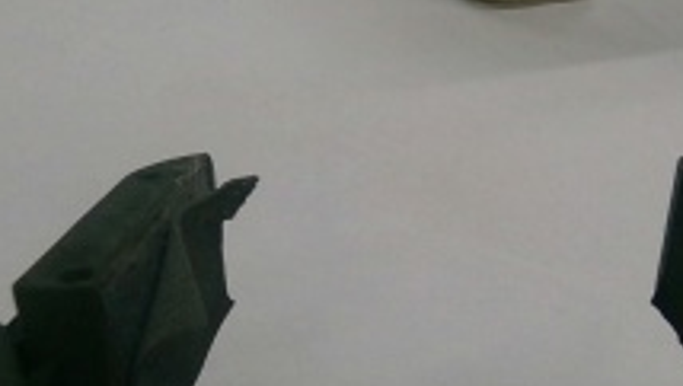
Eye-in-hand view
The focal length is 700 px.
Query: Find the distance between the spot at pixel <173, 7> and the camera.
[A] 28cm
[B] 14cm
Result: [A] 28cm
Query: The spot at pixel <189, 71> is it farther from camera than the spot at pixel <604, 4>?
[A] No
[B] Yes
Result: [A] No
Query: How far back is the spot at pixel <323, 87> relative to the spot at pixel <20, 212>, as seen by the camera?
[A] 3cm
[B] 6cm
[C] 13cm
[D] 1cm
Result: [B] 6cm
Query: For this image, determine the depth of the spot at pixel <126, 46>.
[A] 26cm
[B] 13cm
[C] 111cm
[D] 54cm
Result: [A] 26cm
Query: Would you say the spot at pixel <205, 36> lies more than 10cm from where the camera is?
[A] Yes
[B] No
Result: [A] Yes
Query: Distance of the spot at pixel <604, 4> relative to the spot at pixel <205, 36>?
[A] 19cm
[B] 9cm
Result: [A] 19cm
